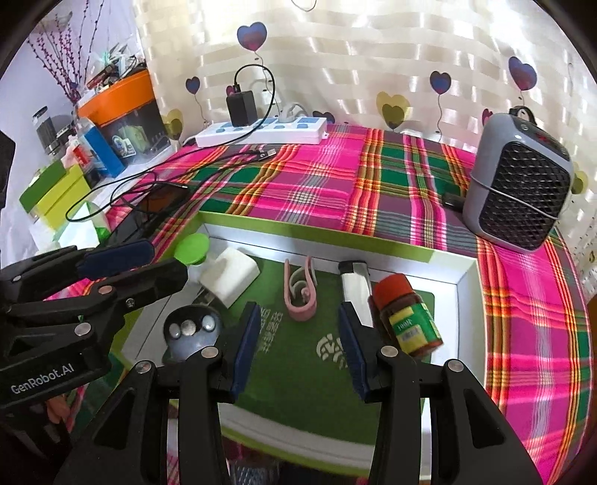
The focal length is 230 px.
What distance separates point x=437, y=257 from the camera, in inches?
5.6 in
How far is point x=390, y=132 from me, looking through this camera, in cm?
36.5 cm
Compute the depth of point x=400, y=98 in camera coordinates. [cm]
31.2 cm
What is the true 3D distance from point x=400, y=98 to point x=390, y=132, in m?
0.073 m
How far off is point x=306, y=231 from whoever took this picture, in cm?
17.1 cm
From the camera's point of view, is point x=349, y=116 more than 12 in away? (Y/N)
Y
